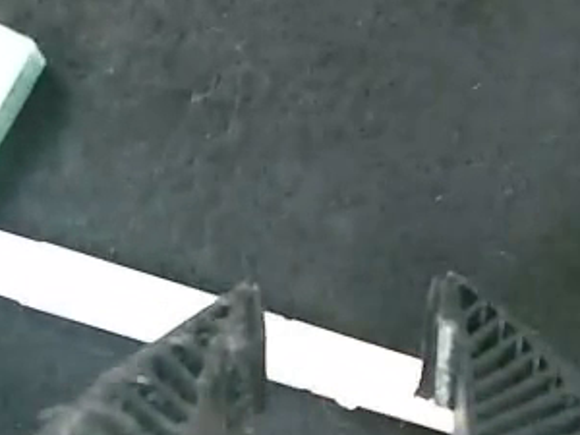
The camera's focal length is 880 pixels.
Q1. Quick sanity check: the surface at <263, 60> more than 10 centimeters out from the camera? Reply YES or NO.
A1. YES.

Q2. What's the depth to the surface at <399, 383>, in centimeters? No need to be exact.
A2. 17 centimeters.

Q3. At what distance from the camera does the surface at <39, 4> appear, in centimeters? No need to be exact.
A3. 18 centimeters.

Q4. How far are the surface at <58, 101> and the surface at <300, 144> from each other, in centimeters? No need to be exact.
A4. 5 centimeters.

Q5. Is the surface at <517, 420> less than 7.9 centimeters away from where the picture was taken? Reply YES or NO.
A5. NO.

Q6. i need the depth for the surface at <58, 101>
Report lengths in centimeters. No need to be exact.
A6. 18 centimeters.

